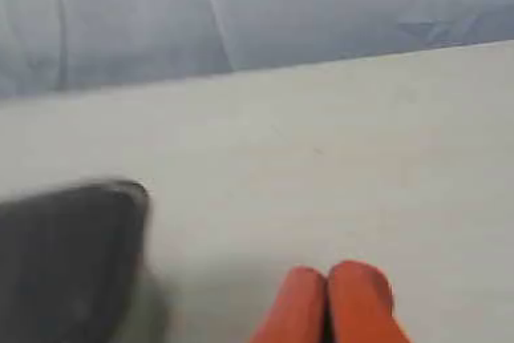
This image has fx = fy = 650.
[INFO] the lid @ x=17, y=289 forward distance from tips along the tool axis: 18.5 cm
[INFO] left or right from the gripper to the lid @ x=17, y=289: left
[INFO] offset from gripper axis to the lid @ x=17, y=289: left 15.5 cm and down 11.4 cm
